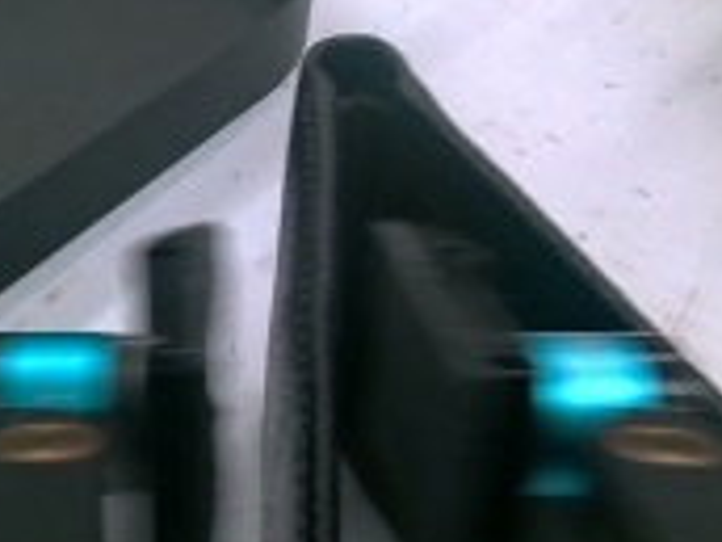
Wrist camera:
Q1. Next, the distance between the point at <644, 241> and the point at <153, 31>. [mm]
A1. 175 mm

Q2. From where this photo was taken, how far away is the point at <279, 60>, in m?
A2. Somewhere near 0.294 m.

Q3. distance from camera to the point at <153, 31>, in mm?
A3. Its depth is about 316 mm.

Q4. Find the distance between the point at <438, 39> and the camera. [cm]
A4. 34.1 cm or so.

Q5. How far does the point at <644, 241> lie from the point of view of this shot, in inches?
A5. 11.1 in from the camera.

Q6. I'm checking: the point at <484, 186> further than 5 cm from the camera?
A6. Yes

